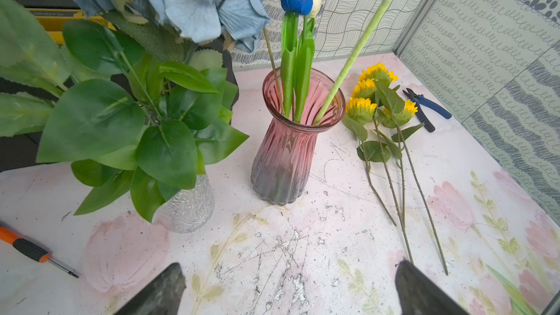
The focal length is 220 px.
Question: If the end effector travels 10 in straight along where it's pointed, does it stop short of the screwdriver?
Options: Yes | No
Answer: No

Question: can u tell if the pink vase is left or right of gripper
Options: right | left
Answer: left

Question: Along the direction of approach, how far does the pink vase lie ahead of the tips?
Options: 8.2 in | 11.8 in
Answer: 8.2 in

